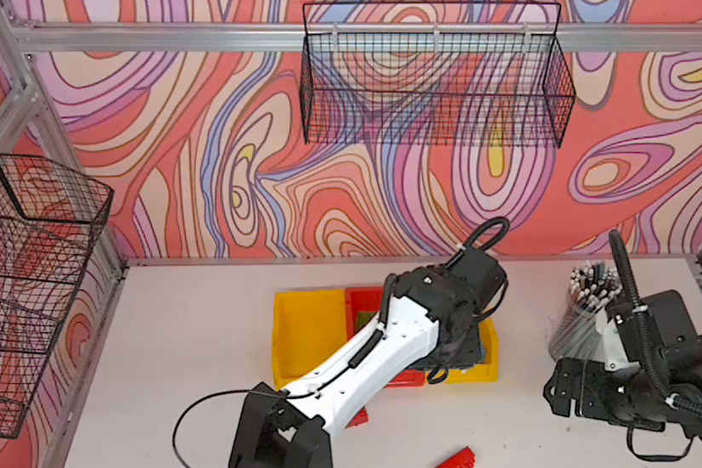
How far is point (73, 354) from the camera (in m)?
1.124
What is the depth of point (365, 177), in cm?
115.6
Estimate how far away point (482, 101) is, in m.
1.049
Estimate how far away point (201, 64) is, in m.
0.981
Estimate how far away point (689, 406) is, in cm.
53.2
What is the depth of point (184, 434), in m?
0.584
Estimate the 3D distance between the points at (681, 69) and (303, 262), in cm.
75.9
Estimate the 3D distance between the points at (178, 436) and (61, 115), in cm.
72.1
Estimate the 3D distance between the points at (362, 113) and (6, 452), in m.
0.764
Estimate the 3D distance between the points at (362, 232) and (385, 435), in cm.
43.4
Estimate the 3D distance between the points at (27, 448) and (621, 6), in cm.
114.0
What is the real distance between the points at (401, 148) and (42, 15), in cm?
58.5
